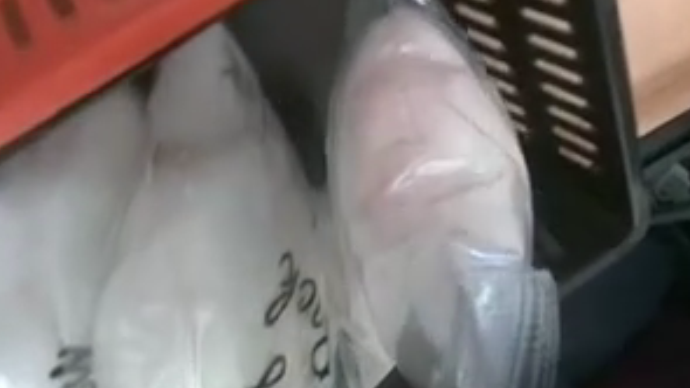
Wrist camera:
The black tray at pixel (x=546, y=47) and point (x=567, y=188): distance in centimetres? Tell me briefly. From the black tray at pixel (x=546, y=47) to point (x=567, y=188) it is 4.4cm.
Point (x=592, y=122) and point (x=57, y=234): distance in centimetres? Tell me briefly. From point (x=592, y=122) to point (x=57, y=234) it is 11.7cm.
Point (x=167, y=169) and point (x=323, y=342): distance in centimetres? Tell me briefly. From point (x=167, y=169) to point (x=323, y=342) it is 4.7cm.
Point (x=298, y=328) and point (x=576, y=230): distance in centimetres? Tell me briefly. From point (x=298, y=328) to point (x=576, y=230) it is 8.7cm.
Who is nearer to the camera, point (x=167, y=169) or the black tray at pixel (x=546, y=47)? Tell me briefly. Of point (x=167, y=169) and the black tray at pixel (x=546, y=47), nearest the camera position is point (x=167, y=169).
Point (x=323, y=342) is how far from the camera in centimetres? Tell me briefly. In this image, the depth of point (x=323, y=342) is roughly 14.7cm.
